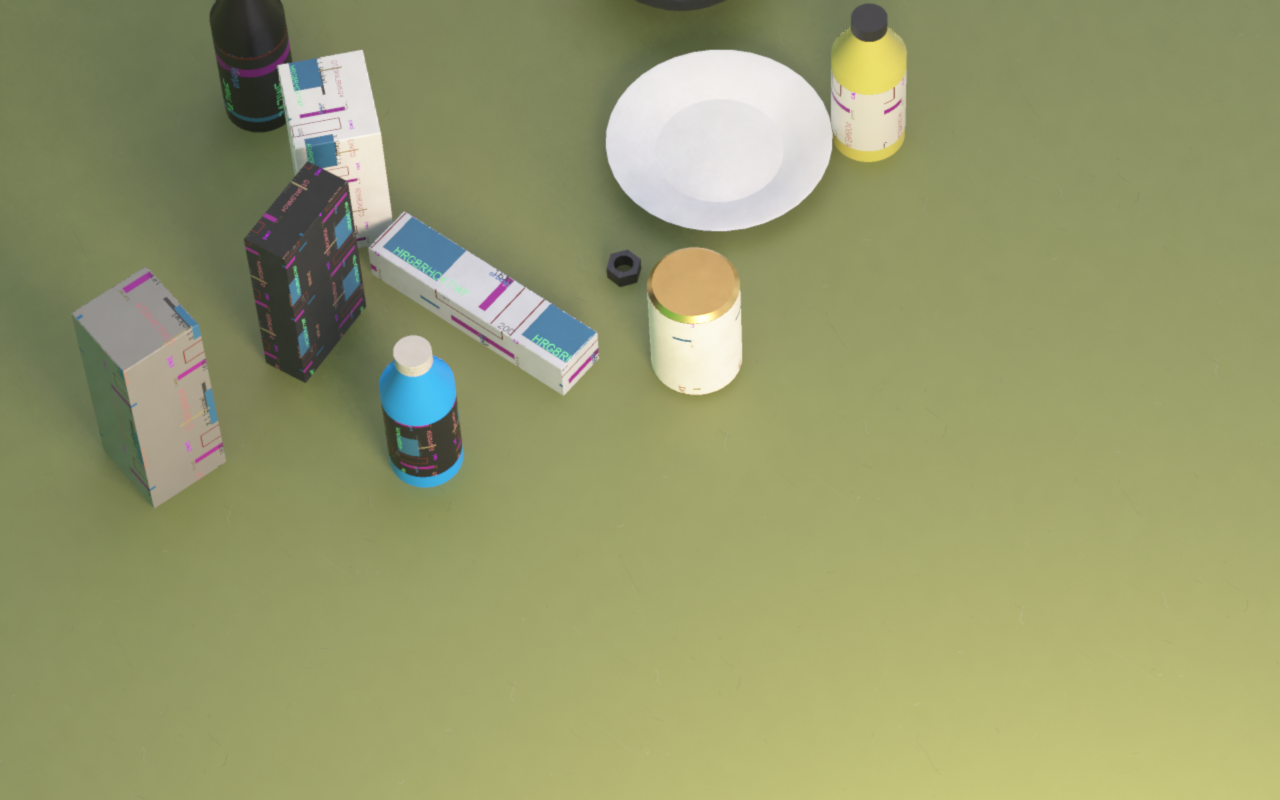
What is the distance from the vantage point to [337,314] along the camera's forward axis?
3.78m

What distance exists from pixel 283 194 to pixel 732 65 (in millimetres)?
459

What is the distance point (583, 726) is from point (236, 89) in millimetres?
657

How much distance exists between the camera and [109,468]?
12.282 ft

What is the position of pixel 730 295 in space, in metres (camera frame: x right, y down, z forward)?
(0.072, -0.083, 3.683)

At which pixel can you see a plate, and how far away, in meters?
(719,140), 3.901 meters

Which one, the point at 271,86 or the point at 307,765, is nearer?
the point at 307,765

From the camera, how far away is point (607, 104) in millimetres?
3931

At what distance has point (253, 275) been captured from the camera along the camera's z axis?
3.69 metres

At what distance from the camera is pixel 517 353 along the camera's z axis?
3.77 m

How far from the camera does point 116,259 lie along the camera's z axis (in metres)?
3.86

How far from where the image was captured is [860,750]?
3.58 metres

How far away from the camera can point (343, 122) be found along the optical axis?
3.74 meters

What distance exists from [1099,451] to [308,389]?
0.64m

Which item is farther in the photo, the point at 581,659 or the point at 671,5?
the point at 671,5

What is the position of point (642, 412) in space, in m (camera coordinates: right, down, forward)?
(0.002, 0.010, 3.756)

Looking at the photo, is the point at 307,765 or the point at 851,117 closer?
the point at 307,765

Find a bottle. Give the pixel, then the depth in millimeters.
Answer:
(420, 415), 3637 millimeters

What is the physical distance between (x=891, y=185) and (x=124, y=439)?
682 mm
